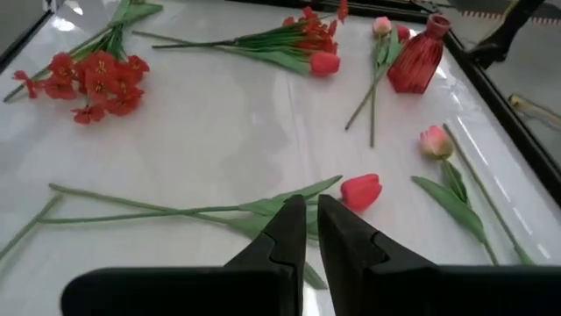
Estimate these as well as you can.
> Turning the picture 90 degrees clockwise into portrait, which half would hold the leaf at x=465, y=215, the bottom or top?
bottom
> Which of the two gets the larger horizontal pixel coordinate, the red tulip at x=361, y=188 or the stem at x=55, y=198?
the red tulip
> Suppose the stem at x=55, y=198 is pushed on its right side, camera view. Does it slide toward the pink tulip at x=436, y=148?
no
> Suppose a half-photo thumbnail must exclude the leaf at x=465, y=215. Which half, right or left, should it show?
left
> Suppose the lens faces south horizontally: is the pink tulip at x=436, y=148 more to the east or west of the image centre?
west
